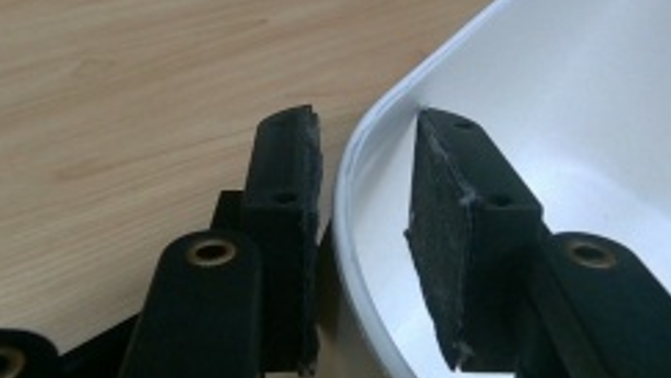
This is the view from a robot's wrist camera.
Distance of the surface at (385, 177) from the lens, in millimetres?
150 millimetres.
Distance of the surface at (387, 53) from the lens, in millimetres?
344 millimetres.
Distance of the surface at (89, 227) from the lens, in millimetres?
231 millimetres.
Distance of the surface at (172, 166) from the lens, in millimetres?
258 millimetres.
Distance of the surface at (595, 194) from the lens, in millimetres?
282 millimetres.
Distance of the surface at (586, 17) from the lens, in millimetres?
236 millimetres.
